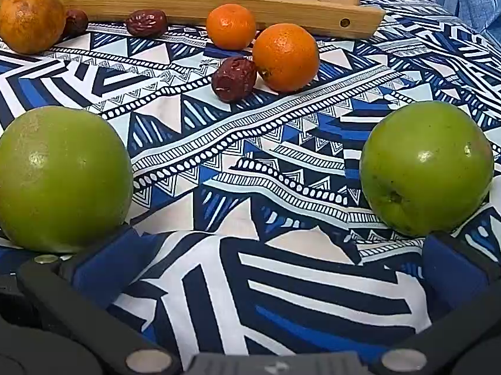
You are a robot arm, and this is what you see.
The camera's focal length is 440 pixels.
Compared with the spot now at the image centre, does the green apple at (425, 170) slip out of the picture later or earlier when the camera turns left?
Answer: earlier
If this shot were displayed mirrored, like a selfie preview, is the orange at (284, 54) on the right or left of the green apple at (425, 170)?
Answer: right
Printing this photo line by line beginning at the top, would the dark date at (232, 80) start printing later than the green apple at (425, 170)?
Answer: no
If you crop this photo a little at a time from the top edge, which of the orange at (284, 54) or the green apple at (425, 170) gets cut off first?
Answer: the orange
